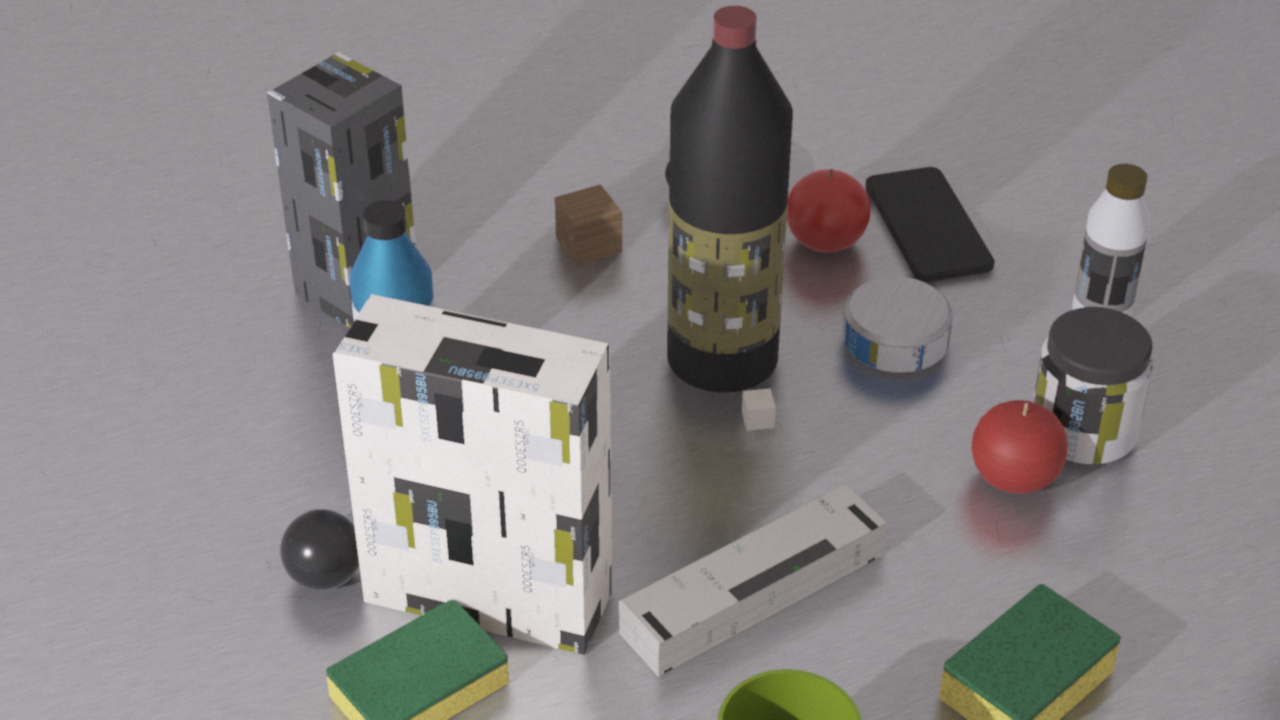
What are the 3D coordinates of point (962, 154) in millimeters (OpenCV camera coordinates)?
(286, -182, 1854)

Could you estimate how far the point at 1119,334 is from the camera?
1.526 m

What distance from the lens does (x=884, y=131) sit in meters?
1.880

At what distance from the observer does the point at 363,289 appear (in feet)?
4.908

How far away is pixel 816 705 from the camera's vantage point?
130.8 cm

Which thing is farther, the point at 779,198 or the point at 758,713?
the point at 779,198

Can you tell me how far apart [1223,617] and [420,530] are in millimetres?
556

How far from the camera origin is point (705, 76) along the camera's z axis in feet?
4.798

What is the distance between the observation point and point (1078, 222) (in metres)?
1.780

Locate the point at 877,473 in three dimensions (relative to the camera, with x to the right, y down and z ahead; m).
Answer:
(0.176, 0.084, 1.552)

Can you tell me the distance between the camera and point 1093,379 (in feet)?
4.928

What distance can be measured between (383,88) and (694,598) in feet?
1.519

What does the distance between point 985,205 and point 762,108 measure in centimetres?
39.7

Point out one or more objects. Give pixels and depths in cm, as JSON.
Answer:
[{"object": "box", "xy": [336, 171], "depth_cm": 156.9}, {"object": "bottle", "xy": [727, 212], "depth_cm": 150.3}]

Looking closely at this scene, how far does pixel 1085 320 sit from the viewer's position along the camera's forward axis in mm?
1538

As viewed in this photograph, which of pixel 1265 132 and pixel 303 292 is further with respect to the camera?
pixel 1265 132

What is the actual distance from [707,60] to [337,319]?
403 millimetres

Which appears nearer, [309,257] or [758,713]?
[758,713]
